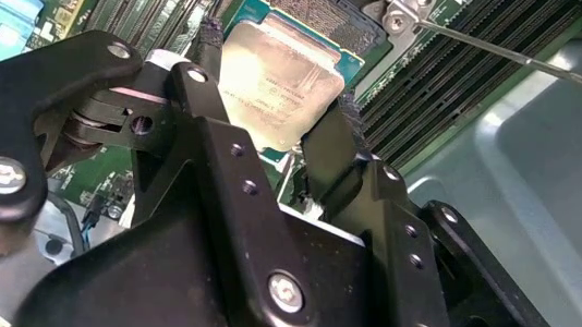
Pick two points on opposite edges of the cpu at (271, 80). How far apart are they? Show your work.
Actual span ≈ 4.2 cm
Edge pixels: (222, 49), (323, 113)
Apparent span = √((323 - 222)² + (113 - 49)²) = 120 px
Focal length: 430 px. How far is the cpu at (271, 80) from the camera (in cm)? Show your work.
Distance = focal length × actual span / apparent span = 430 × 4.2 / 120 = 15.1 cm
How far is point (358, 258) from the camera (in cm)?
8.7
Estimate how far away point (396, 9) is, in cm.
16.3
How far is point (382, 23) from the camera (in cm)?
16.9
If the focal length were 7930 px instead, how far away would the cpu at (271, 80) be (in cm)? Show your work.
Distance = focal length × actual span / apparent span = 7930 × 4.2 / 120 = 277.6 cm
